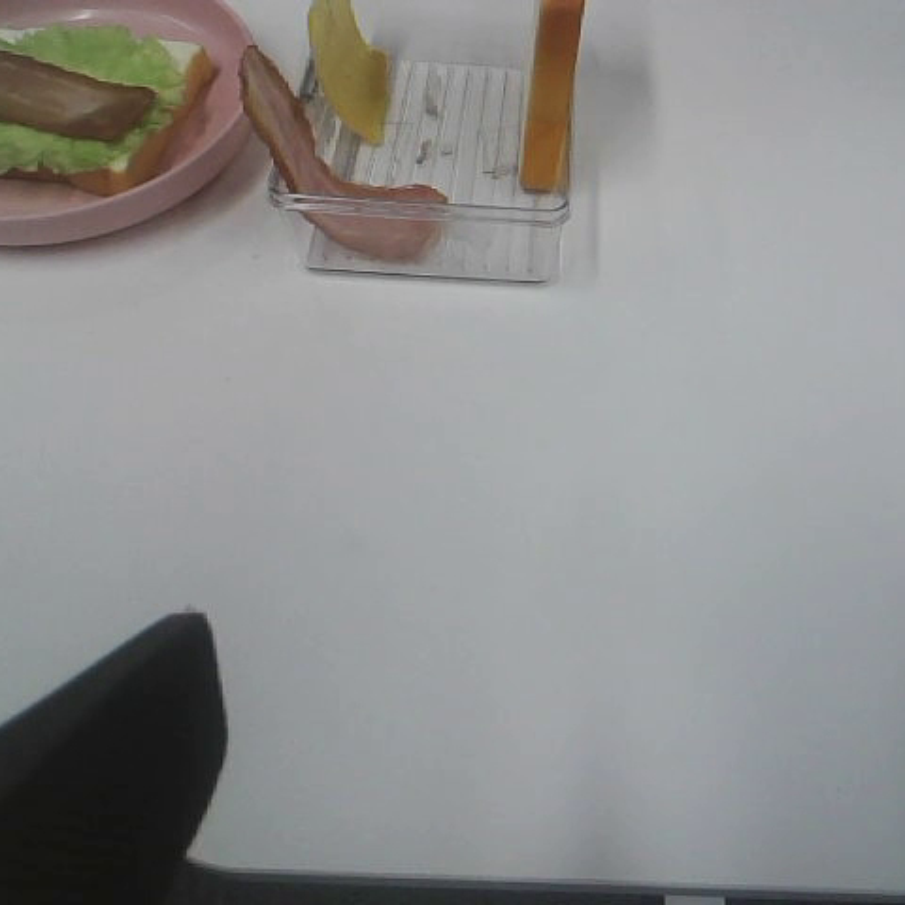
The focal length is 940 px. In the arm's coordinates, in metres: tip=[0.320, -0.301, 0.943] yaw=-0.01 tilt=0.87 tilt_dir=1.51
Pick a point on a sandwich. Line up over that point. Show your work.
Sandwich: at (82, 104)
Where the gripper would land: (515, 833)
Gap right in the picture ≈ -0.213 m
Gap up in the picture ≈ 0.326 m
Picture right, in the arm's axes = (cos(yaw), sin(yaw)) = (cos(-0.01), sin(-0.01)) = (1.000, -0.010)
Picture up, in the arm's axes = (-sin(yaw), cos(yaw)) = (0.010, 1.000)
Move = gap right * picture right + gap up * picture up = -0.213 * (1.000, -0.010) + 0.326 * (0.010, 1.000) = (-0.210, 0.328) m
New position = tip + move = (0.320, -0.301) + (-0.210, 0.328) = (0.110, 0.027) m
Distance to move = sqrt((-0.210)^2 + 0.328^2) = 0.389 m
Already lined up (within 0.02 m)? 0.389 >= 0.02, so no
